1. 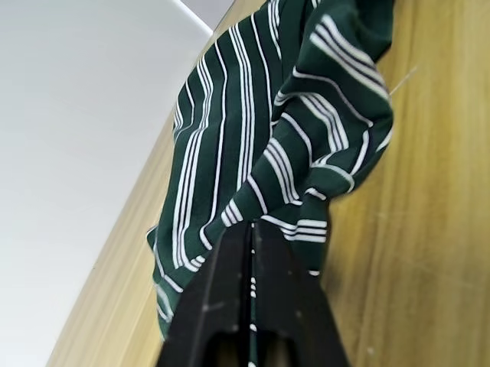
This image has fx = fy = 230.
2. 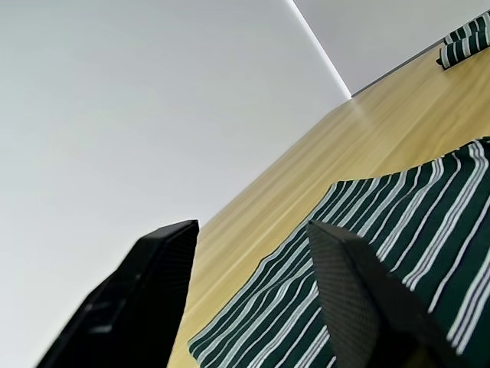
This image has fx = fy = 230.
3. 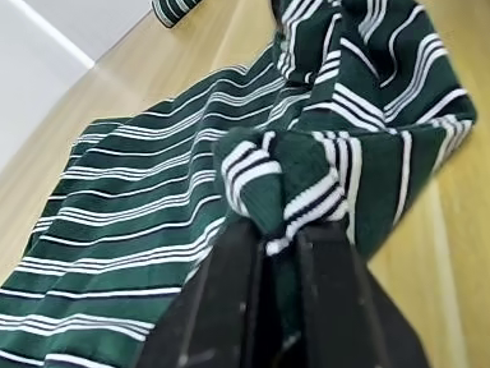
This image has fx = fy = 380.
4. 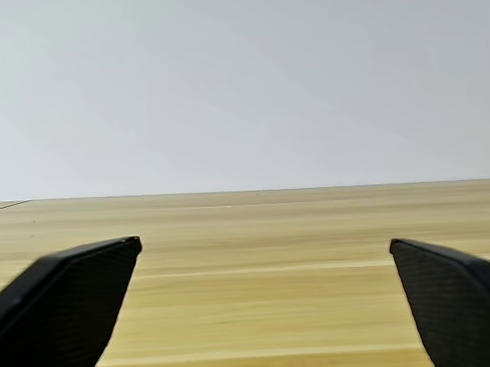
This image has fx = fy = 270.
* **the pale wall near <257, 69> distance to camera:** 541 mm
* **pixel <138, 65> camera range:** 541 mm
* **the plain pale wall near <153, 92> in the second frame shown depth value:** 648 mm
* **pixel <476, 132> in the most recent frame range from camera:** 560 mm
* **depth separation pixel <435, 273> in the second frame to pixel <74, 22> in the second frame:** 432 mm
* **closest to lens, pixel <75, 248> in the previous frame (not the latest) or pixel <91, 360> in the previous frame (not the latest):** pixel <91, 360> in the previous frame (not the latest)
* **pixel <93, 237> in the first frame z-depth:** 598 mm
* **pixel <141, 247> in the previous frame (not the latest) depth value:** 205 mm
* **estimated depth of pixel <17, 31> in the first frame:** 531 mm
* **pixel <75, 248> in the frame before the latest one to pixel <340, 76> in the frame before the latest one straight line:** 190 mm
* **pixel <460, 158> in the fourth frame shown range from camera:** 572 mm
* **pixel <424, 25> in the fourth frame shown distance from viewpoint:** 527 mm
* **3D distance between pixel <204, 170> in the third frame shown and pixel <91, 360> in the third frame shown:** 97 mm
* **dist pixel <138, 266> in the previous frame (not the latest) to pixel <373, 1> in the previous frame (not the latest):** 166 mm
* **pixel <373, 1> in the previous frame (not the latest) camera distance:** 171 mm
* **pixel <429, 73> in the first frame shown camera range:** 127 mm
